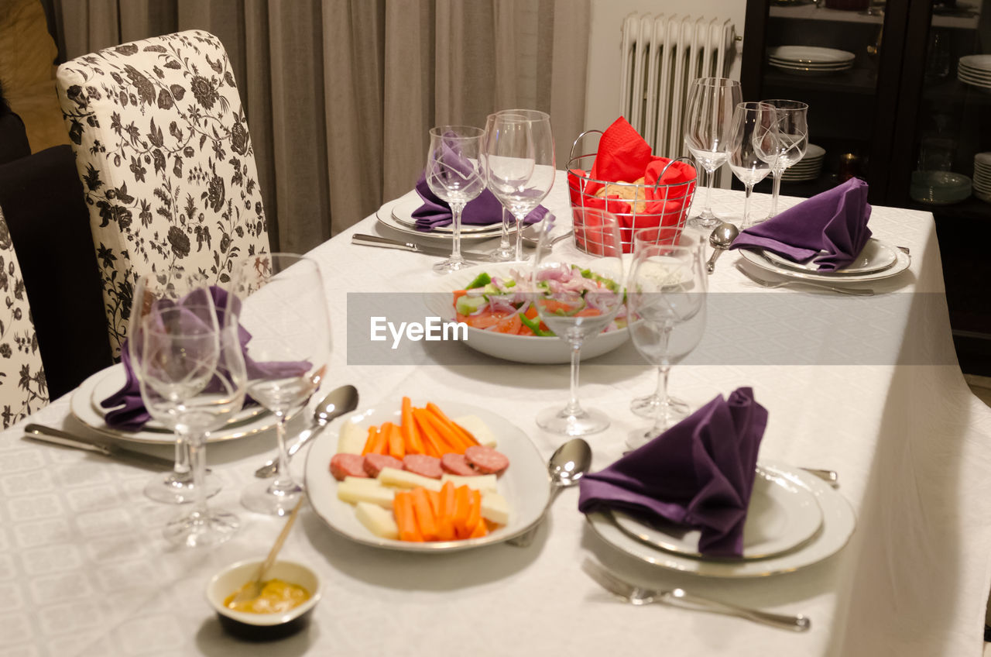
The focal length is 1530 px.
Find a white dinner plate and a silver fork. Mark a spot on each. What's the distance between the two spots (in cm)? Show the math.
White dinner plate: pixel (756, 567), depth ≈ 149.9 cm
Silver fork: pixel (689, 600), depth ≈ 148.0 cm
Offset across the image ≈ 7.4 cm
Depth offset = 149.9 - 148.0 = 1.9 cm
Distance = √(offset across the image² + depth offset²) = √(7.4² + 1.9²) = 7.6 cm
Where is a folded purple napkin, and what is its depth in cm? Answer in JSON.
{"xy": [130, 391], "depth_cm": 175.4}
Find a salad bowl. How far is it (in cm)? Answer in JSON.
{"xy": [514, 342], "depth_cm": 193.2}
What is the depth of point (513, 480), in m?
1.632
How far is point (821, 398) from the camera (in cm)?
190.1
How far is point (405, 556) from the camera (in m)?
1.548
